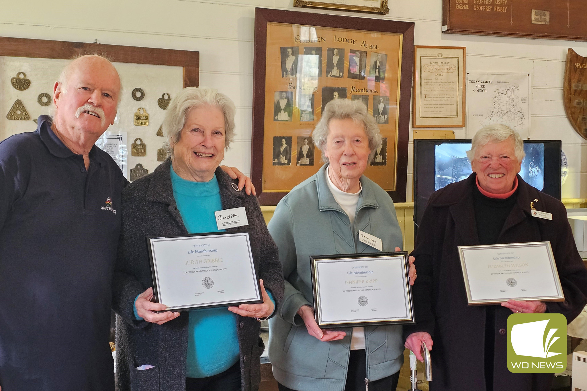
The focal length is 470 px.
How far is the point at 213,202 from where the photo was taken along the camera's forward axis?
1720mm

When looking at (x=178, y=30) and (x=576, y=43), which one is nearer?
(x=178, y=30)

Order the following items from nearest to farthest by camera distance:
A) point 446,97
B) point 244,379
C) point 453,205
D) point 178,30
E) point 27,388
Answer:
point 27,388 < point 244,379 < point 453,205 < point 178,30 < point 446,97

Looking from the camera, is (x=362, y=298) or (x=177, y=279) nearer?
(x=177, y=279)

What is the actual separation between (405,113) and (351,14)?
0.73 m

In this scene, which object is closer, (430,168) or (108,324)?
(108,324)

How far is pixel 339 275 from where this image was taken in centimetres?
180

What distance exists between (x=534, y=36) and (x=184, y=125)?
112 inches

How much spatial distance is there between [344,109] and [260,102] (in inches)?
38.3

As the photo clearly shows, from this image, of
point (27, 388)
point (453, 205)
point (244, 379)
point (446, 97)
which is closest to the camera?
point (27, 388)

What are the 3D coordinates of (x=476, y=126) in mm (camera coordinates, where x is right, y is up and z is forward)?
(1293, 489, 3328)

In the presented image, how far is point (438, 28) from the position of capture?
3.21 m

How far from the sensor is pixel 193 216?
1665mm

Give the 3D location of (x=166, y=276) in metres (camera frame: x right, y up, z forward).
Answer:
(-0.41, -0.26, 1.51)

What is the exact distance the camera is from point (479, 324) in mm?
1900

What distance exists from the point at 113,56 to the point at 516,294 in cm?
233

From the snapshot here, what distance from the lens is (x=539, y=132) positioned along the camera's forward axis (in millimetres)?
3441

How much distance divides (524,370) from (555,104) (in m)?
2.33

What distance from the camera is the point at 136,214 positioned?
1.61 meters

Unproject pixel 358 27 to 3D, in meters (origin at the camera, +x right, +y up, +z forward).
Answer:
(0.41, 1.07, 3.00)

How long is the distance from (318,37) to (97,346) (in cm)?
220

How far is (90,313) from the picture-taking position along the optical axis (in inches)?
58.3

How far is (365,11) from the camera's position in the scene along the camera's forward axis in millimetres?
3008
